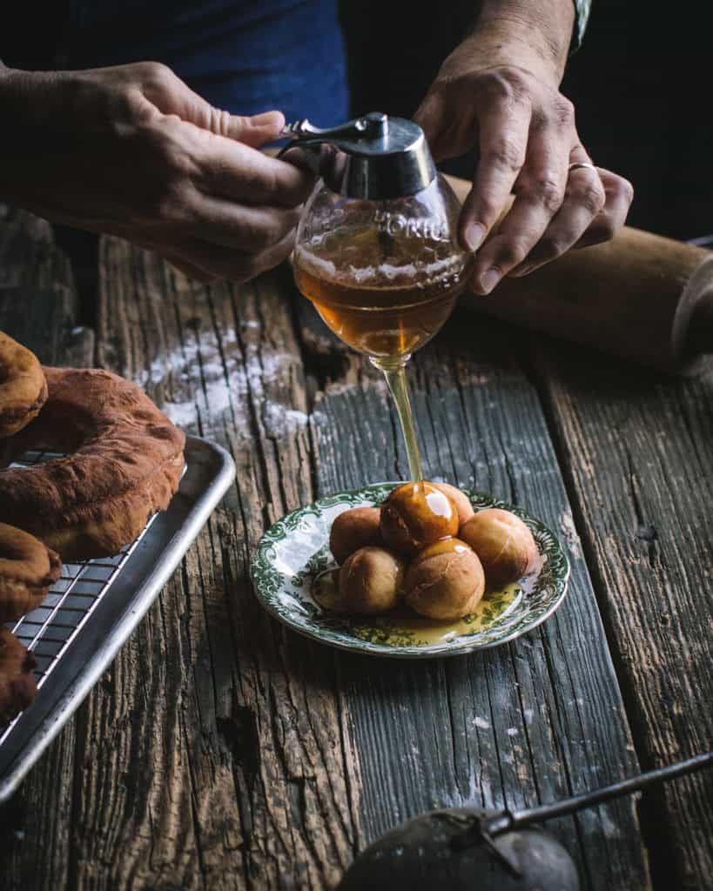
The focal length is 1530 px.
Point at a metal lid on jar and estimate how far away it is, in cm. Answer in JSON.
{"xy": [366, 156], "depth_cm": 73.6}
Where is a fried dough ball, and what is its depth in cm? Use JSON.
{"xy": [445, 581], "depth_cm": 78.6}
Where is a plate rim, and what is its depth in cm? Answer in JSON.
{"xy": [400, 651], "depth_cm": 77.2}
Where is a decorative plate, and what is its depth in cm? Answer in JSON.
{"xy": [399, 627], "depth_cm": 80.0}
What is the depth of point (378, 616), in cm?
81.0
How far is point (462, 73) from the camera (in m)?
0.857
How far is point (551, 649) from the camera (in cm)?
81.6
